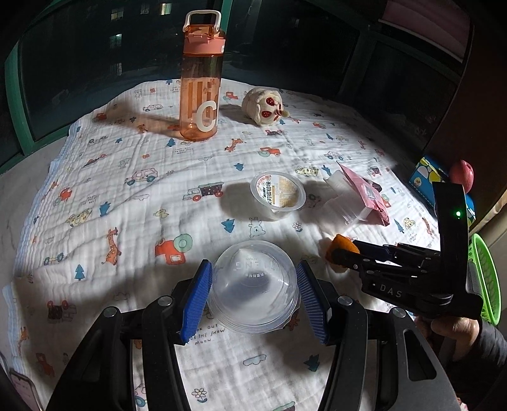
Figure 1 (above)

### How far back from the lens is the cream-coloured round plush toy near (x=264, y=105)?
Around 35.9 cm.

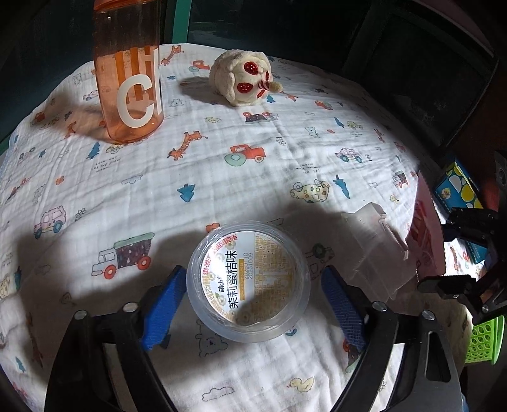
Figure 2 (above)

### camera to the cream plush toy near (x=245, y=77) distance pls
It's roughly 20.2 cm from the lens.

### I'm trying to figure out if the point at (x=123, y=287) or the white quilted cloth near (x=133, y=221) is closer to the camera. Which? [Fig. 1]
The point at (x=123, y=287) is closest.

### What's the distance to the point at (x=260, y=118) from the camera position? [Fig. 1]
38.5 cm from the camera.

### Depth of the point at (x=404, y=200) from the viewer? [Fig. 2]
About 22.6 cm.

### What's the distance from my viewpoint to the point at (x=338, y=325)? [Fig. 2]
It's about 12.3 cm away.

